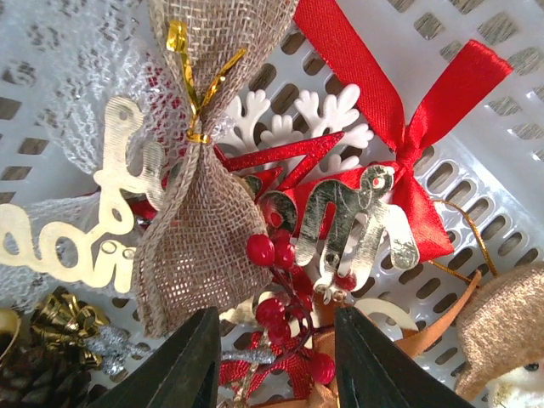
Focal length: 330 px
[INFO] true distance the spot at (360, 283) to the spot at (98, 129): 0.090 m
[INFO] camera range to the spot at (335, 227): 0.102 m
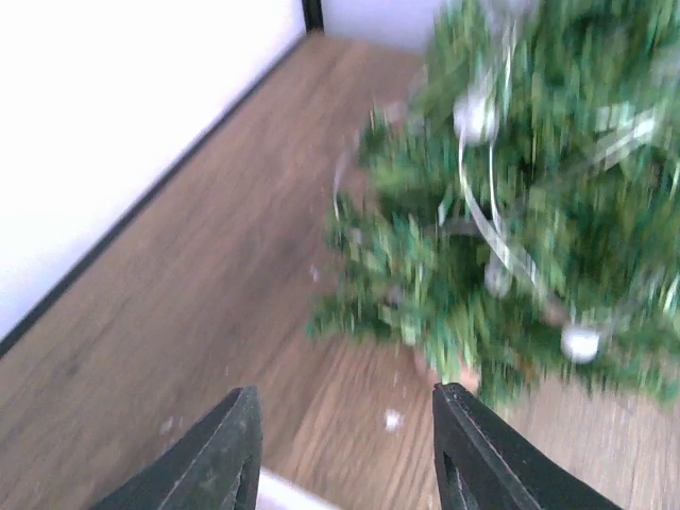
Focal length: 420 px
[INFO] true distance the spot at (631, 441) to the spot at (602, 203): 0.344 m
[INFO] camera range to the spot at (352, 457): 0.404 m
